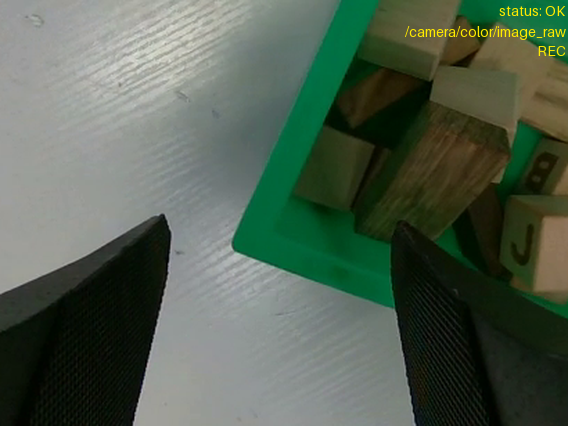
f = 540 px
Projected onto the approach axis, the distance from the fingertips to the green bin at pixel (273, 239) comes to 0.9 cm.
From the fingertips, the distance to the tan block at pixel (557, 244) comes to 11.2 cm.
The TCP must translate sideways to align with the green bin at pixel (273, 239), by 0.2 cm to the left.
